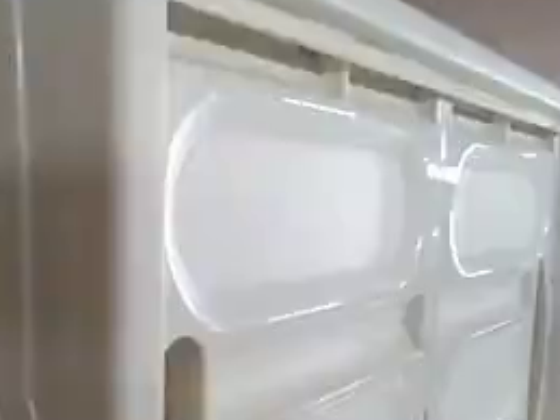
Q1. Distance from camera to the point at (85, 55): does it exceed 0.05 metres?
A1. Yes.

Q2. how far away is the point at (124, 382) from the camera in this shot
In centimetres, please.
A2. 11.3 centimetres.

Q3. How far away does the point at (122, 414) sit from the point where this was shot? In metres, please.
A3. 0.113 metres.

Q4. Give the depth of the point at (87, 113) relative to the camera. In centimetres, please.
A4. 11.3 centimetres.

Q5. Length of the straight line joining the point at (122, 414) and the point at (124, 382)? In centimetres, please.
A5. 0.5 centimetres.

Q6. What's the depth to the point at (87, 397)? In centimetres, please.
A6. 11.4 centimetres.

